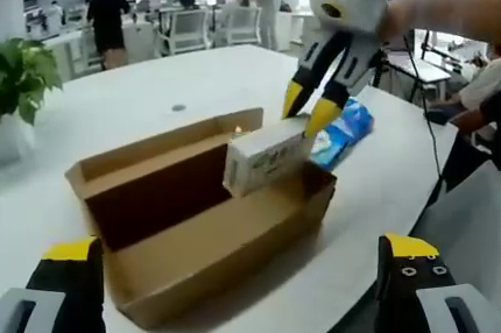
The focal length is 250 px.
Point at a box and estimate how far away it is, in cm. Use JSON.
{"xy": [267, 154], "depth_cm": 23.4}
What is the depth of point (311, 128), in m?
0.251
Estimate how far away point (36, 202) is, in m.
0.332
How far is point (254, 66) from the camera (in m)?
1.000
